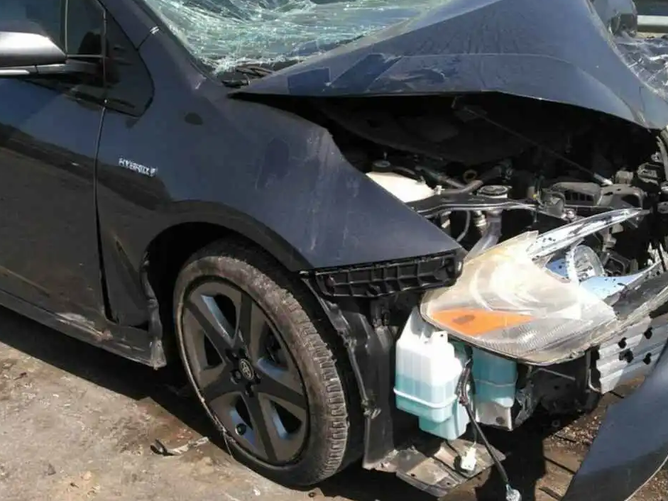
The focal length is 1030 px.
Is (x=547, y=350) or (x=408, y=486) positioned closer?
(x=547, y=350)

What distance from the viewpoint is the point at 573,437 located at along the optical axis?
339 centimetres

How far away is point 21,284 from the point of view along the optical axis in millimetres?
3570

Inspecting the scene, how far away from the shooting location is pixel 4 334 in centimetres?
419

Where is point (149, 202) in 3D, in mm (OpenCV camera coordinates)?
(-548, -142, 3019)

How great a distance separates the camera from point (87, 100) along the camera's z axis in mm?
3166

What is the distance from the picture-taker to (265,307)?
2.85 meters

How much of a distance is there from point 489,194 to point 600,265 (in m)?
0.42

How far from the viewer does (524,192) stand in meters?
3.10

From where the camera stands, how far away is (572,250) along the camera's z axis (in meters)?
2.98

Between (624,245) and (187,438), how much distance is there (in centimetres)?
155

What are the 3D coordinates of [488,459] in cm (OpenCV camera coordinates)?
(43, 58, 292)

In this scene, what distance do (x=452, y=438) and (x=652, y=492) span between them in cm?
74

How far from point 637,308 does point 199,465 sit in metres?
1.42

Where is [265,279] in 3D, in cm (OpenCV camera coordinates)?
(-19, 8, 285)

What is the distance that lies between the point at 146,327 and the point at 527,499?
1.27 metres

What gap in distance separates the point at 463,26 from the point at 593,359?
0.99 metres

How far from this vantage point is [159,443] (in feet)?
11.1

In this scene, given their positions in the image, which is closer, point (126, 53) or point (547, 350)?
point (547, 350)

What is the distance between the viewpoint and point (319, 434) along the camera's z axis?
9.46 ft

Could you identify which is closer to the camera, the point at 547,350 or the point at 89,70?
the point at 547,350
